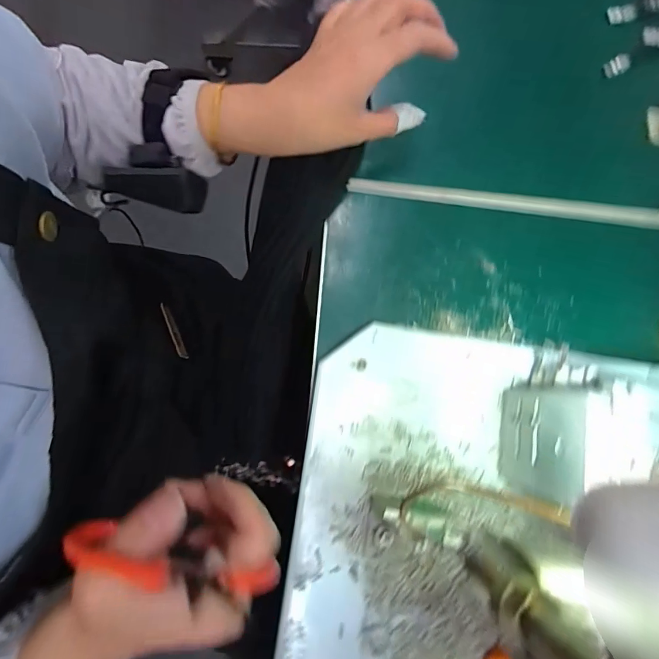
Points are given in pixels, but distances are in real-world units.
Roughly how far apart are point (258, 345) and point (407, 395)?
20.0 centimetres

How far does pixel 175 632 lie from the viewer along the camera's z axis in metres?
0.184

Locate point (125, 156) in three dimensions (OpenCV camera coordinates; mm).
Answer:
(-150, -129, 286)

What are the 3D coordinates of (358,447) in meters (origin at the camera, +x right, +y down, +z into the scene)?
(0.020, 0.079, 0.283)

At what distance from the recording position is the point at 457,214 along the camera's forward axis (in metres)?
0.330

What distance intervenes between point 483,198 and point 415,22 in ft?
0.463

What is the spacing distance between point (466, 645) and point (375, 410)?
153 millimetres

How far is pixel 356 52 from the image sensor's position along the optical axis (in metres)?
0.251

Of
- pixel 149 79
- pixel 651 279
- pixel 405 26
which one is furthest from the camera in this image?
pixel 651 279

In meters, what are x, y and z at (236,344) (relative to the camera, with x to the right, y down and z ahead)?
(-0.099, 0.014, 0.431)

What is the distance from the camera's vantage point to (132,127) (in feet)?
0.897

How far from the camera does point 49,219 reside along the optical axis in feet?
0.644

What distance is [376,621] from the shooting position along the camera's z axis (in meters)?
0.268

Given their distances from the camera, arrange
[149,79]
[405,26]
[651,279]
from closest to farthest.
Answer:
1. [405,26]
2. [149,79]
3. [651,279]

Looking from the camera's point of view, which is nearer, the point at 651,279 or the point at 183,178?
the point at 183,178

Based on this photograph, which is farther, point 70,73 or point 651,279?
point 651,279

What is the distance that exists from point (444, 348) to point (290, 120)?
0.627 feet

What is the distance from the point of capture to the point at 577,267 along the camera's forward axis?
33.2cm

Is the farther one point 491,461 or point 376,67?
point 491,461

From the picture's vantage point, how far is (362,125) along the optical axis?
27.1 cm

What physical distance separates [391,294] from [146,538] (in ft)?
0.731

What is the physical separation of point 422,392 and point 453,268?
103mm

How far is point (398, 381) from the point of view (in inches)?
11.44
